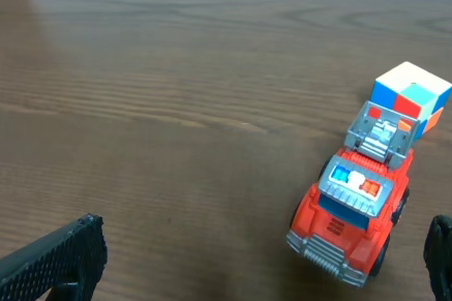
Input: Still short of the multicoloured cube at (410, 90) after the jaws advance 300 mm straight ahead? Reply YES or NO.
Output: NO.
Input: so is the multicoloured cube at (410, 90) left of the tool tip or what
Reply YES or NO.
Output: NO.
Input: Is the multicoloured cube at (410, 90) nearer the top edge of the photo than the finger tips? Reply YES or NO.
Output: YES.
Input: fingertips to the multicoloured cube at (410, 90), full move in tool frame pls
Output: 132 mm right / 37 mm down / 203 mm forward.
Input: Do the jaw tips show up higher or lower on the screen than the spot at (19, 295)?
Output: Higher.
